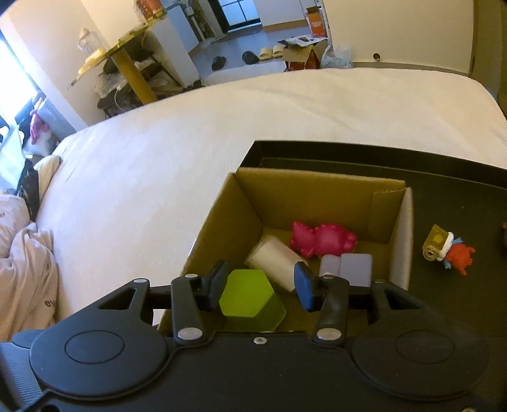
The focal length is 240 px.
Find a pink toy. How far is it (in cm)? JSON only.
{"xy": [326, 239], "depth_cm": 20.1}
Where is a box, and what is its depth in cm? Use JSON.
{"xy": [257, 202], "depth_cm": 22.5}
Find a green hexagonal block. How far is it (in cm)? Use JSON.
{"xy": [250, 305], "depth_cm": 17.2}
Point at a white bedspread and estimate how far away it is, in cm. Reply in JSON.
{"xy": [136, 185], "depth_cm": 41.6}
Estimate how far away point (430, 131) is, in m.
0.266
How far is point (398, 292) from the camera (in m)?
0.074
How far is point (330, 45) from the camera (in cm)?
100.8
